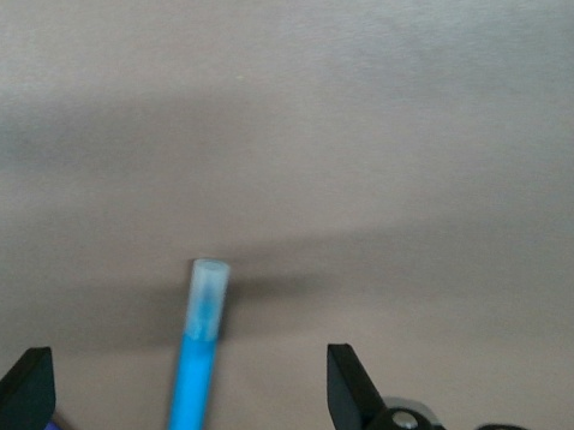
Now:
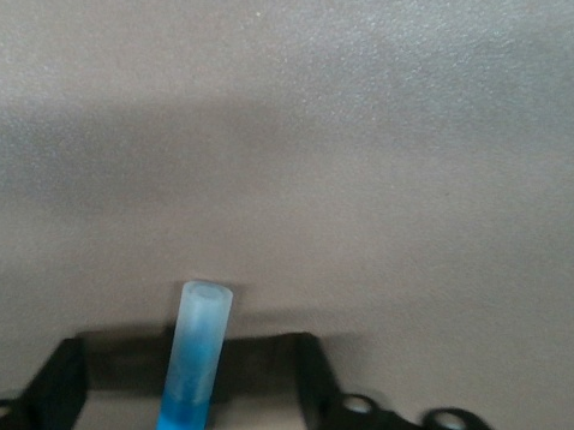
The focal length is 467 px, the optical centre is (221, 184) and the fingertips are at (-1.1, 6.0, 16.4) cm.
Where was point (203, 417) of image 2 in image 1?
[214, 348]
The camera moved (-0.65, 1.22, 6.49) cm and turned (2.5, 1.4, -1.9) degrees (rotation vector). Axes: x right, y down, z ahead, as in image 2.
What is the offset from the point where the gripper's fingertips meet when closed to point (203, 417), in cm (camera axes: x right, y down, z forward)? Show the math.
Match in image 1: (214, 348)
Lens distortion: small
Corrected for the turn = (214, 348) rotated by (-2.5, -1.4, 1.9) degrees = (196, 371)
Disparity in y = 371 − 417 = -46 px
Pixels from centre = 371 − 184 = 187 px
Depth = (focal length × move down − pixels from centre × move ahead) ÷ disparity = (467 × 1.22 − 187 × 6.49) ÷ (-46) = (569.74 − 1213.63) ÷ (-46) = -643.89 ÷ (-46) = 14.0 cm
Right of the camera = (x − centre x) × depth ÷ focal length = (203 − 221) × 14.0 ÷ 467 = -0.5 cm
Down from the camera = (y − centre y) × depth ÷ focal length = (417 − 184) × 14.0 ÷ 467 = 7.0 cm
From the fingertips = (right, down, depth) − fingertips = (-0.5, 7.0, 14.0) − (-1.1, 6.0, 16.4) = (0.6, 1.0, -2.4) cm
Would closing now pinch that exact spot? maybe
